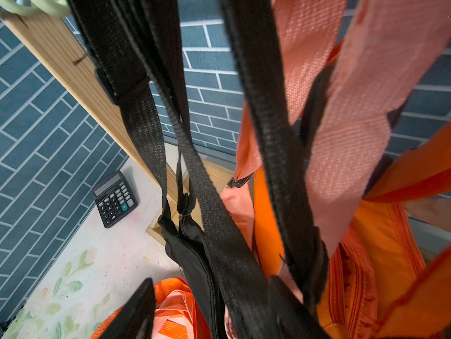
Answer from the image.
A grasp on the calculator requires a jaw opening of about 117 millimeters.
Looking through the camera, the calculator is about 611 millimeters away.
